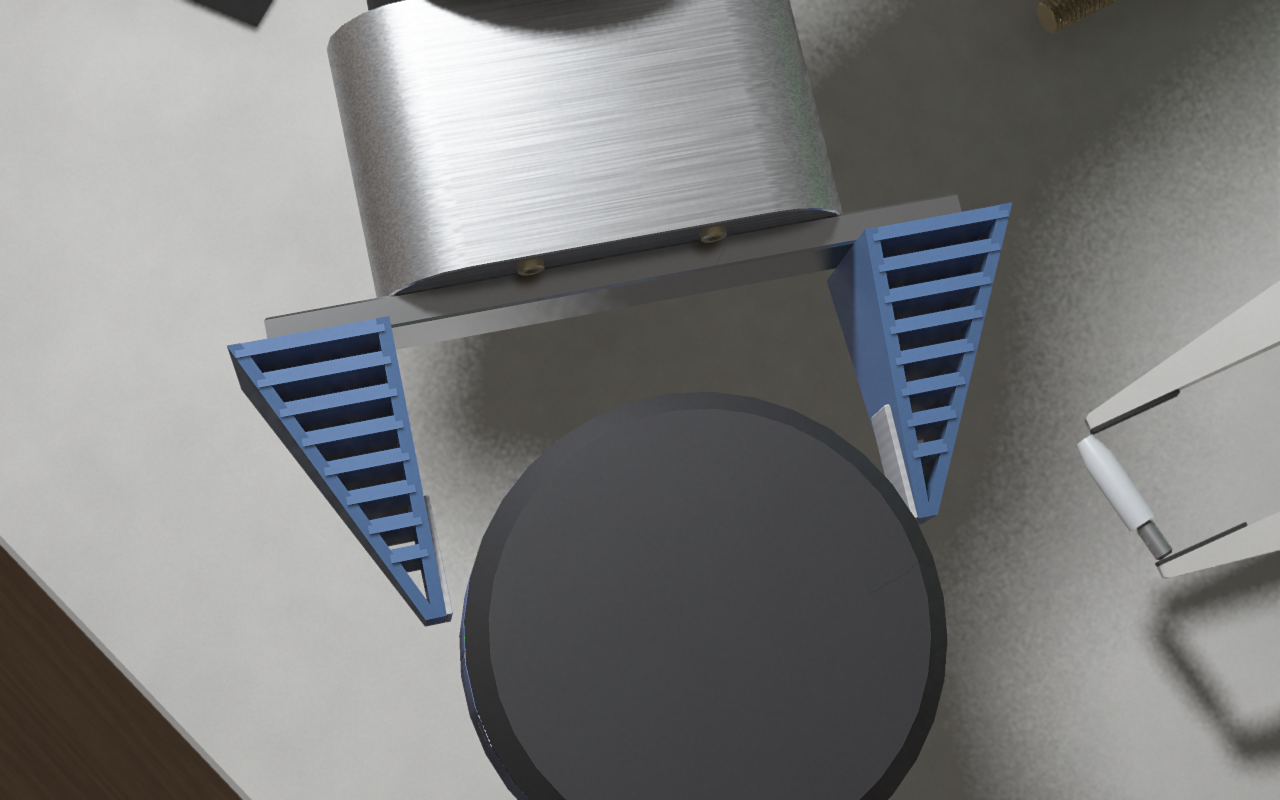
Q: So how far is the plug located at (1122,494) from the can located at (703,613) in cm?
A: 25.1 cm
Q: How much more distant from the viewpoint is the point at (1038,5) than the plug located at (1122,494) in cm?
A: 13.8 cm
Q: in the picture how much farther away the point at (131,503) is than the point at (909,715)
Answer in cm.
A: 31.4 cm
